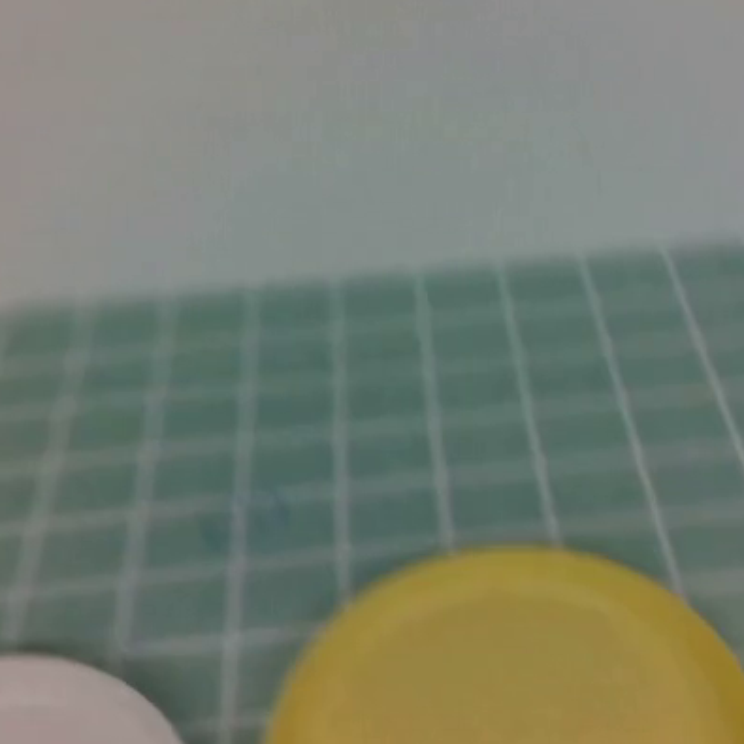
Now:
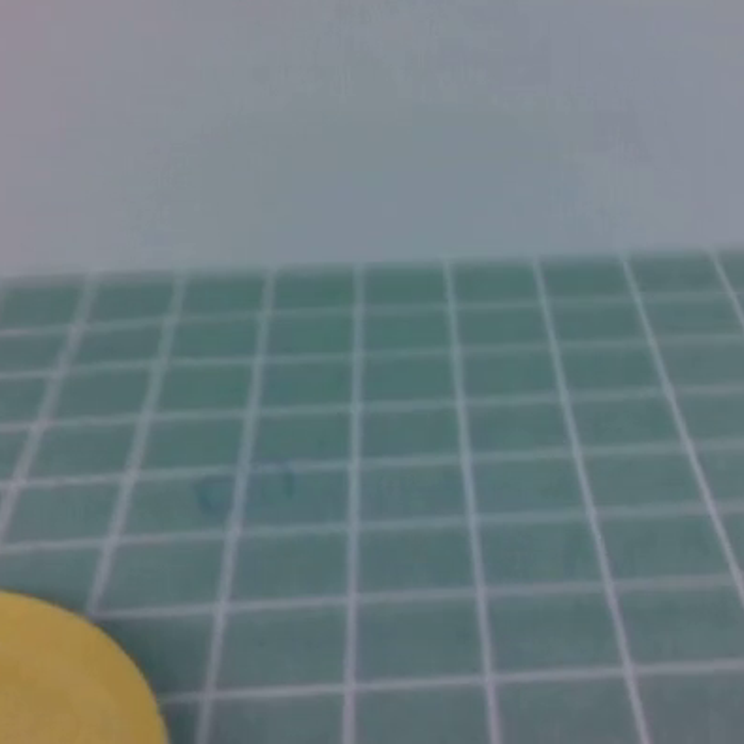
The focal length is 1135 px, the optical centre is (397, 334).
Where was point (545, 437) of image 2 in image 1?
[511, 453]
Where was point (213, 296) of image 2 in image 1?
[199, 317]
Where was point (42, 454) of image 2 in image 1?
[55, 494]
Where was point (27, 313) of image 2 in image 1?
[26, 343]
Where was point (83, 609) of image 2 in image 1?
[105, 651]
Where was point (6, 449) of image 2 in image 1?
[23, 488]
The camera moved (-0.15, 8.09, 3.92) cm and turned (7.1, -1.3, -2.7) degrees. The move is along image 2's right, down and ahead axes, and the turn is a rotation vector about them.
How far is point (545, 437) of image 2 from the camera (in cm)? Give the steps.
Match in image 1: (511, 453)
Lens distortion: small
Corrected for the turn = (511, 453) rotated by (-7.1, 1.3, 2.7) degrees = (531, 604)
Disparity in y = 604 − 437 = 167 px
Pixels from centre = 604 − 334 = 270 px
Depth = (focal length × move down − pixels from centre × move ahead) / disparity = (1135 × 8.09 − 270 × 3.92) / 167 = (9182.15 − 1058.4) / 167 = 8123.75 / 167 = 48.6 cm
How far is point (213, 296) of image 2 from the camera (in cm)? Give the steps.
Match in image 1: (199, 317)
Lens distortion: small
Corrected for the turn = (199, 317) rotated by (-7.1, 1.3, 2.7) degrees = (222, 449)
Disparity in y = 449 − 296 = 153 px
Pixels from centre = 449 − 334 = 115 px
Depth = (focal length × move down − pixels from centre × move ahead) / disparity = (1135 × 8.09 − 115 × 3.92) / 153 = (9182.15 − 450.8) / 153 = 8731.35 / 153 = 57.1 cm
